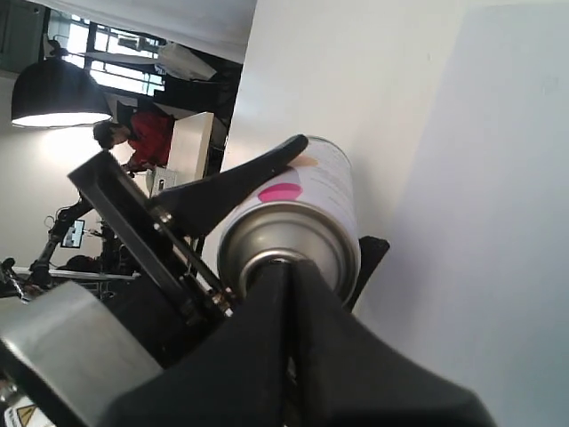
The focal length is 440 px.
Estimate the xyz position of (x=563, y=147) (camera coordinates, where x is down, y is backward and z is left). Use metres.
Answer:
(-0.019, -0.174, -0.110)

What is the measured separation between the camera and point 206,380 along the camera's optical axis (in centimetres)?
6.2

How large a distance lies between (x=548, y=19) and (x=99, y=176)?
194 millimetres

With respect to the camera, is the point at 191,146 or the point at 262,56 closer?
the point at 262,56

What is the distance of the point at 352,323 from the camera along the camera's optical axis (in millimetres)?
83

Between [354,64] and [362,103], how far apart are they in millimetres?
43

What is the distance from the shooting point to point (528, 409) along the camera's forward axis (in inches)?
6.70

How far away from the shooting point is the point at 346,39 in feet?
1.24

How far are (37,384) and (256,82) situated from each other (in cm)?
59.7

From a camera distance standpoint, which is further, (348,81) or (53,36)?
(53,36)

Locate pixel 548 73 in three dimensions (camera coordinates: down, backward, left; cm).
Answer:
(-5.1, -18.5, -11.1)

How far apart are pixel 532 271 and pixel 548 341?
0.03 meters

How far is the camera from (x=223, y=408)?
0.172 ft

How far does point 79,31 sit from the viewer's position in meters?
3.78

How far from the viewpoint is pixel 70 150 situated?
3.14 meters

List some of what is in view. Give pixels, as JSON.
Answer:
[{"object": "spray can", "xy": [306, 200]}]

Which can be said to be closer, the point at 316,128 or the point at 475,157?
the point at 475,157

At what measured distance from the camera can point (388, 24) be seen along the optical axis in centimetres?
31.4
